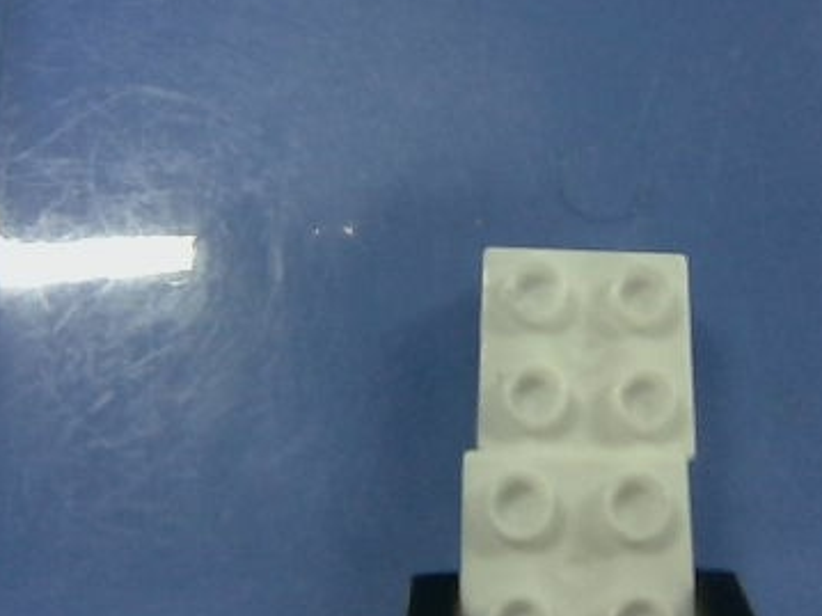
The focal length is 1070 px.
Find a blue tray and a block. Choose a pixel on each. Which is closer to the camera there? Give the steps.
Blue tray: at (186, 26), depth ≈ 20.1 cm
Block: at (585, 330), depth ≈ 16.1 cm
Depths: 16.1 < 20.1
Closer: block
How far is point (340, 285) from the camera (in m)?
0.18
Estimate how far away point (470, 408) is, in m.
0.18
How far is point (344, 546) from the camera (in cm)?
16.9
